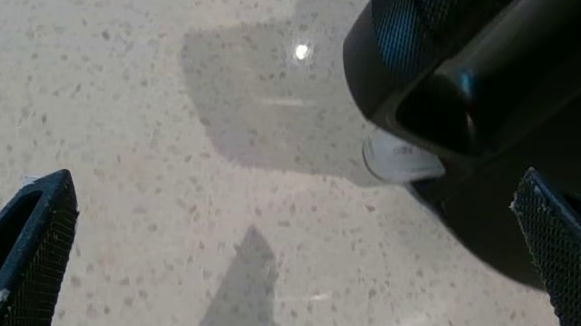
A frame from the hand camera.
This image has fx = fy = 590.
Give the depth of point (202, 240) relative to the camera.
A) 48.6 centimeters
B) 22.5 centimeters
B
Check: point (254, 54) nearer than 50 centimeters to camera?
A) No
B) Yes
B
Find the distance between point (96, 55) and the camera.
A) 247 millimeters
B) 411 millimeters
A
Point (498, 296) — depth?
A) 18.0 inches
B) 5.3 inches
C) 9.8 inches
C
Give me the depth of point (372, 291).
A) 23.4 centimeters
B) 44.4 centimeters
A
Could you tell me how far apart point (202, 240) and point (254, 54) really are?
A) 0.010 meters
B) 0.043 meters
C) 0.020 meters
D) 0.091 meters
D
